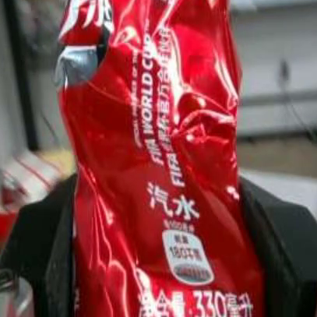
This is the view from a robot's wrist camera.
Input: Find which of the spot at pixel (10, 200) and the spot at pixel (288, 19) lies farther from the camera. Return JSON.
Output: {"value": "spot at pixel (288, 19)"}
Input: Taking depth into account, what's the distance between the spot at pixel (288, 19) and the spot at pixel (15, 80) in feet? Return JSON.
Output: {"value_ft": 6.1}
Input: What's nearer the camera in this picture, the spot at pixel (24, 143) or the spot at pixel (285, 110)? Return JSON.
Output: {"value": "spot at pixel (24, 143)"}
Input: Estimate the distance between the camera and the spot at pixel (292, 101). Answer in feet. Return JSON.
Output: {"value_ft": 8.8}
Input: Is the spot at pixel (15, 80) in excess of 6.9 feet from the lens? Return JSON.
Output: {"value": false}
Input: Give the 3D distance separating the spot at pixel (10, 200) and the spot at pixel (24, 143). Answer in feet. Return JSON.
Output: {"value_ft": 0.9}
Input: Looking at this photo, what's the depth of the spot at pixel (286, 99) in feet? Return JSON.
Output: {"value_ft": 8.8}
